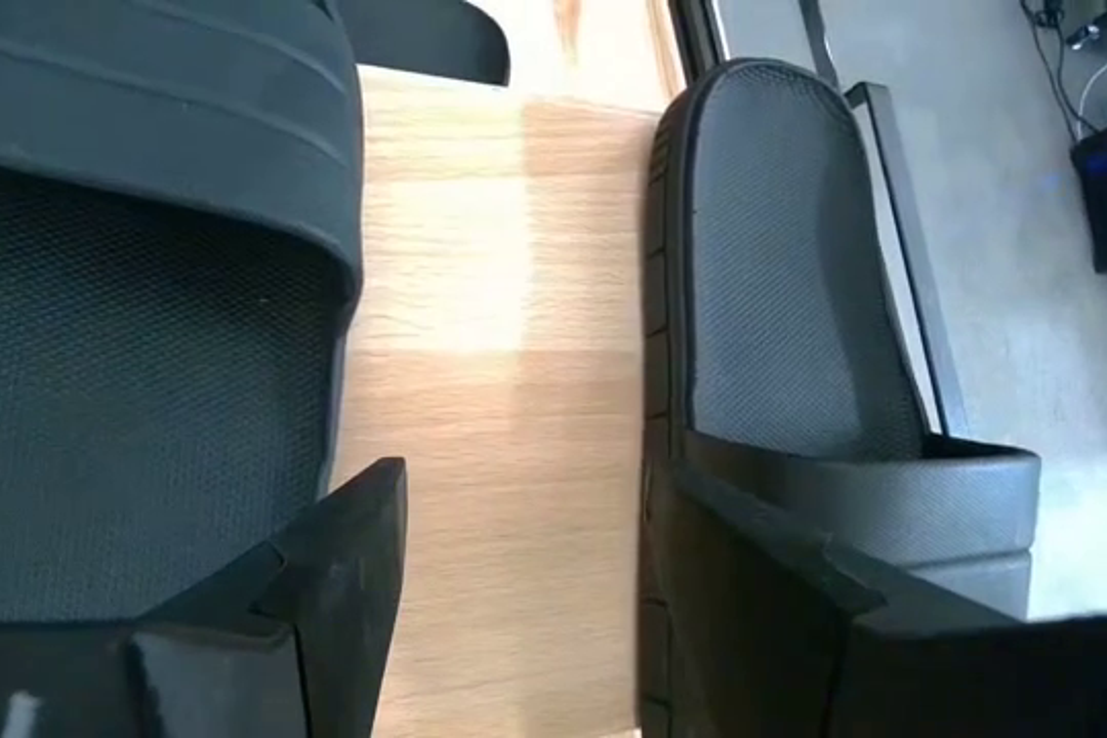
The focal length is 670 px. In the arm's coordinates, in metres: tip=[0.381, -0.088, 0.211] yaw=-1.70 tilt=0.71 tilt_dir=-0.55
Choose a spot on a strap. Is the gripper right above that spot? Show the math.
Strap: at (944, 505)
Going straight down, the gripper lands at: (420, 512)
Error right in the picture: about 0.105 m
Error up in the picture: about -0.001 m
Picture right, in the arm's axes = (cos(yaw), sin(yaw)) = (cos(-1.70), sin(-1.70)) = (-0.129, -0.992)
Picture up, in the arm's axes = (-sin(yaw), cos(yaw)) = (0.992, -0.129)
Move = error right * picture right + error up * picture up = 0.105 * (-0.129, -0.992) + (-0.001) * (0.992, -0.129) = (-0.015, -0.104) m
Goal = tip + move = (0.381, -0.088) + (-0.015, -0.104) = (0.366, -0.192) m
Distance to move = sqrt((-0.015)^2 + (-0.104)^2) = 0.105 m
Lined up (within 0.02 m)? 0.105 >= 0.02, so no
